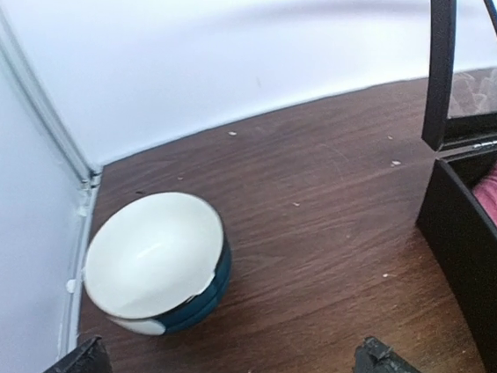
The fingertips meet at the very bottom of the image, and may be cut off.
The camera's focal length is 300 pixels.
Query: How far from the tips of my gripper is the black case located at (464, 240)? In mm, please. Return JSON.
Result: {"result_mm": 178}
